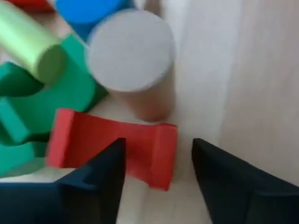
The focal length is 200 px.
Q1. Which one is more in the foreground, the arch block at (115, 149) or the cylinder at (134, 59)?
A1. The cylinder

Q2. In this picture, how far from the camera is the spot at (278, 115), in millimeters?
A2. Approximately 113 mm

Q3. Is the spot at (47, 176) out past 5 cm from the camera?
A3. Yes

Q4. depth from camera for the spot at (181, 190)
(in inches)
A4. Approximately 4.4 in

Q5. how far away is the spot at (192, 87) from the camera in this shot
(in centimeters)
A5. Approximately 12.2 cm

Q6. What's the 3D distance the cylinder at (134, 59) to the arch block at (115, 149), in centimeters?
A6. Approximately 4.2 cm

